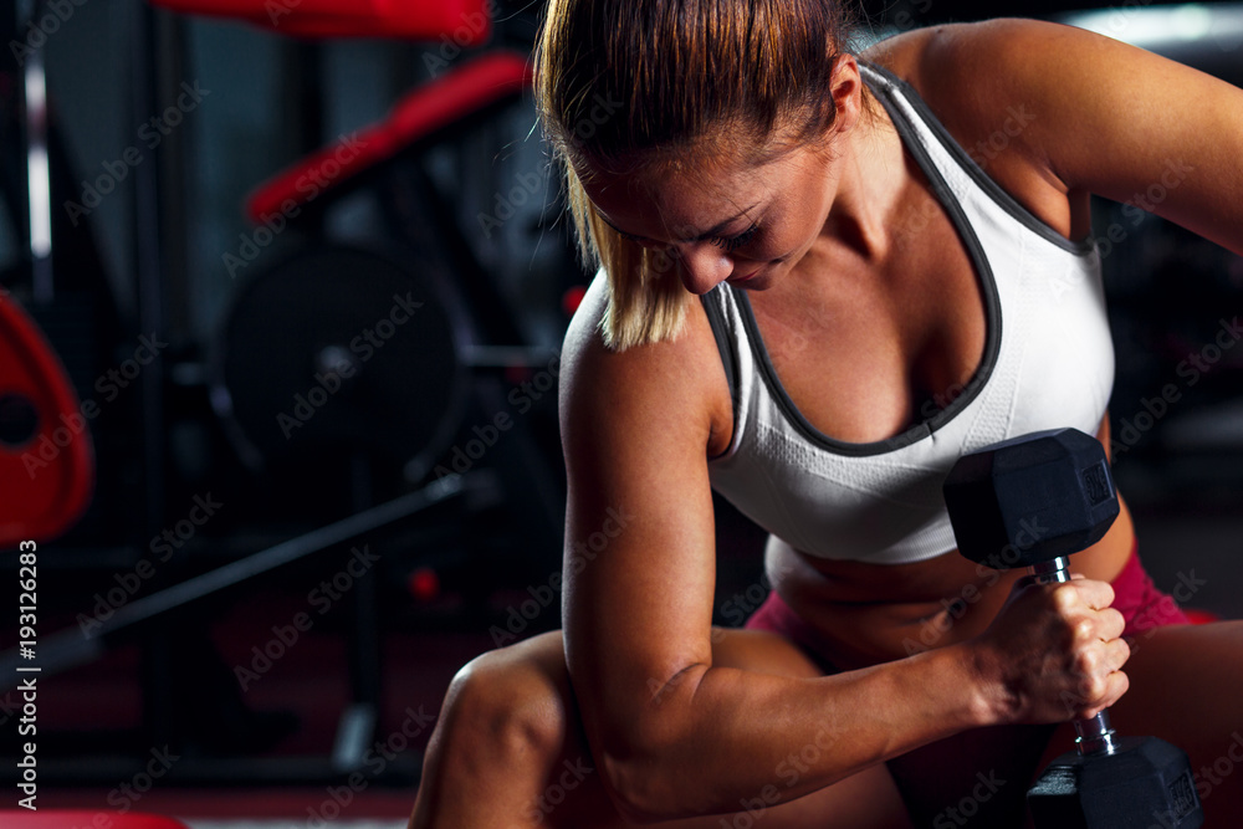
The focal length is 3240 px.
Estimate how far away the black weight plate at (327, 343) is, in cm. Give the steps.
Endpoints: (221, 360), (459, 360)
True span ≈ 27.3 cm
Span in the image = 459 − 221 = 238 px
Depth = focal length × true span ÷ span in the image = 3240 × 27.3 ÷ 238 = 371.6 cm
